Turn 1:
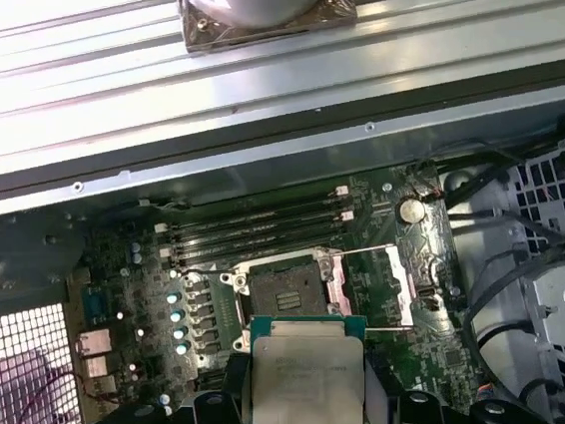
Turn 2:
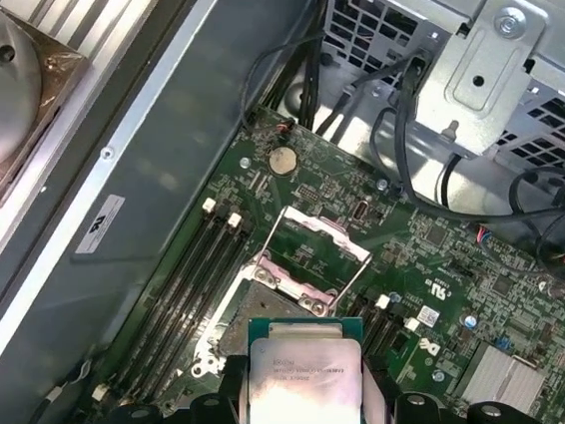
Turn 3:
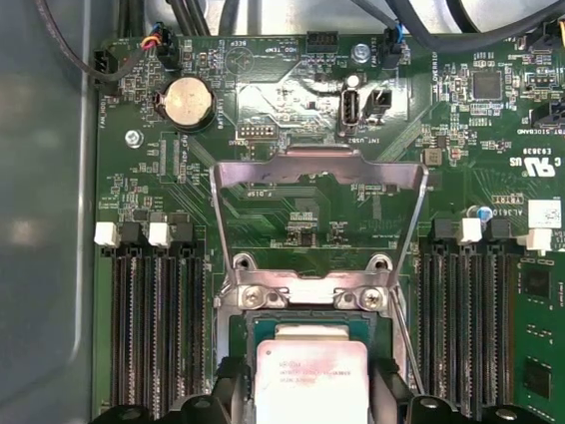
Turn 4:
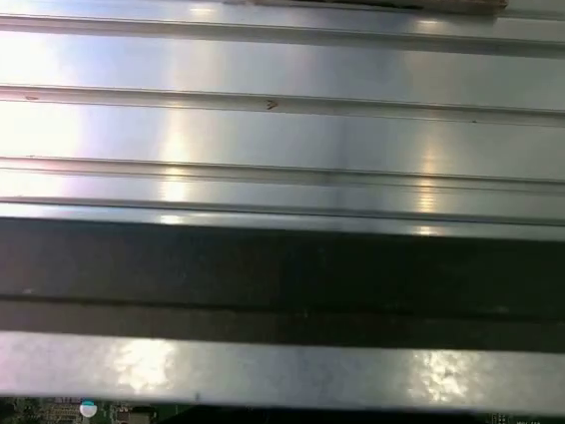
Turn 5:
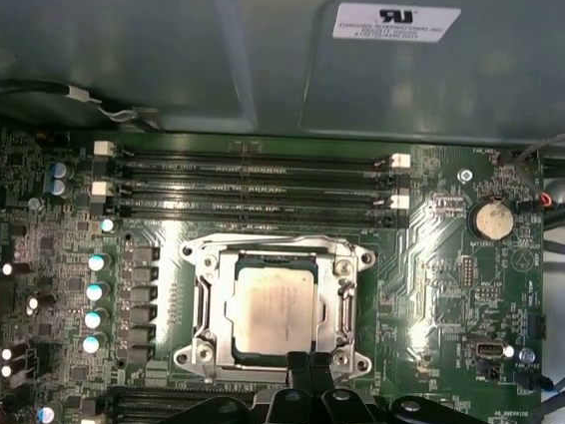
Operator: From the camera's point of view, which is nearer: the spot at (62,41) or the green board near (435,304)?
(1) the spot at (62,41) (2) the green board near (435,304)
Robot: 1
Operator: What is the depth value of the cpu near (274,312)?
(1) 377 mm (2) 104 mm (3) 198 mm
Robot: 3
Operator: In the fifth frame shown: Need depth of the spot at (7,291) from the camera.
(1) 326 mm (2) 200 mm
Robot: 2
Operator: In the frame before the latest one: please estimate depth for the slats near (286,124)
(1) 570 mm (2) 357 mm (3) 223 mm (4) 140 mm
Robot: 3
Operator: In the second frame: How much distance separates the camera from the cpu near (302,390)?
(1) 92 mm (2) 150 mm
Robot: 2
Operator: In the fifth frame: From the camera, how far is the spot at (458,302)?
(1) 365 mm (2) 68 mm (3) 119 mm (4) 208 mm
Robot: 4
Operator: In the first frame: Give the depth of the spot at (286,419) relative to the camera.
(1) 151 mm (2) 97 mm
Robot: 1
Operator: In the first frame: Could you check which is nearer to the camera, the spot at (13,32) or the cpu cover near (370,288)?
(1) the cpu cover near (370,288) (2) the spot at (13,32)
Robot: 1
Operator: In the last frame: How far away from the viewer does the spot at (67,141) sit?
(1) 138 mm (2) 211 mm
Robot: 2
